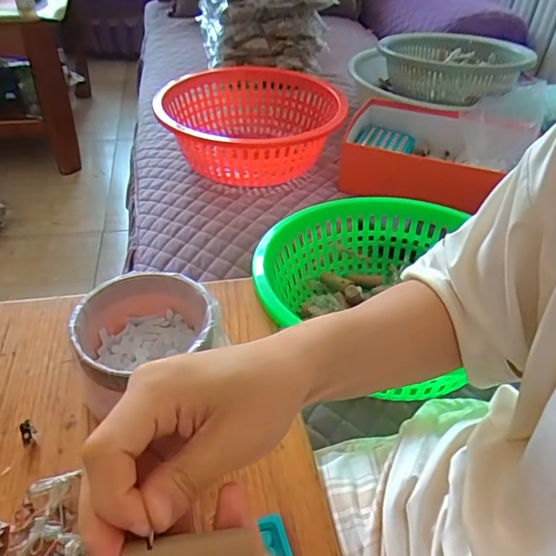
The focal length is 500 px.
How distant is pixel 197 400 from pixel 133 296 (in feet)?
0.917

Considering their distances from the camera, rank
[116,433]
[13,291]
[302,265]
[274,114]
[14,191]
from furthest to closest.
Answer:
[14,191] > [13,291] > [274,114] > [302,265] > [116,433]

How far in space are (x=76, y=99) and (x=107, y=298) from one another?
67.76 inches

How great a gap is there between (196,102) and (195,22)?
58.2cm

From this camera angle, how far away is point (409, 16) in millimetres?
1331

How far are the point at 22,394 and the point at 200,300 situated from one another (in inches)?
7.12

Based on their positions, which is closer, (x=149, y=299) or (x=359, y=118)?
(x=149, y=299)

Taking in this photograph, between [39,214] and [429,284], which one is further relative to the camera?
[39,214]

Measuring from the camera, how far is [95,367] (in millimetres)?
380

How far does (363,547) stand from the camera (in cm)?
37.4

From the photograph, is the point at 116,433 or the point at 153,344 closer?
the point at 116,433

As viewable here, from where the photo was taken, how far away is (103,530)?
178 millimetres

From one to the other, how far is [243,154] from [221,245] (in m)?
0.145

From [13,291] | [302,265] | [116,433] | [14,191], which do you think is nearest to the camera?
[116,433]

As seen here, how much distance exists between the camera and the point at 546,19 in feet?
4.157

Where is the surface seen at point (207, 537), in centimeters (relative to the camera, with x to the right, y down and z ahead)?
(-2.7, 9.9, 19.0)

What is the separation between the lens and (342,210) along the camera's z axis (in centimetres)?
69.9

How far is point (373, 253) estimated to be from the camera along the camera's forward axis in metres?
0.726

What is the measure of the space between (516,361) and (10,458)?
0.392m

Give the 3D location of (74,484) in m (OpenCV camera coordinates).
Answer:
(-0.156, 0.158, 0.383)

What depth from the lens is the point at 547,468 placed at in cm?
28.4

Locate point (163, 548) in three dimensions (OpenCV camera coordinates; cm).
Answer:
(-4.2, 9.9, 18.2)

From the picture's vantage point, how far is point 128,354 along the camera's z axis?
45.7 cm
